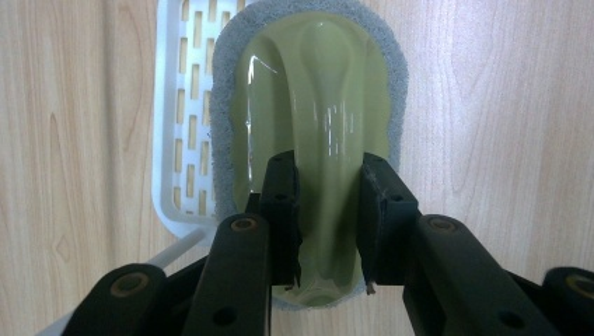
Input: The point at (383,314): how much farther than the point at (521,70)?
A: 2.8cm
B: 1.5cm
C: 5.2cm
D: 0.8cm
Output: A
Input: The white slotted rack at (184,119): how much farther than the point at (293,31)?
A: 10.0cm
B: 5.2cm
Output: A
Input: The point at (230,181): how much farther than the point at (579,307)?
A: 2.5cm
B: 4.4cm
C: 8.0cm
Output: C
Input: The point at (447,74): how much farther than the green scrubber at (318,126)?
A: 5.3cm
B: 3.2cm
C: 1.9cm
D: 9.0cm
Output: D
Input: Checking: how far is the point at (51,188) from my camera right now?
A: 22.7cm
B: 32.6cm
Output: A
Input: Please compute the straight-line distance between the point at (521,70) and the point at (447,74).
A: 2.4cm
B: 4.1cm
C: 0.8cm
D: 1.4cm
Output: B
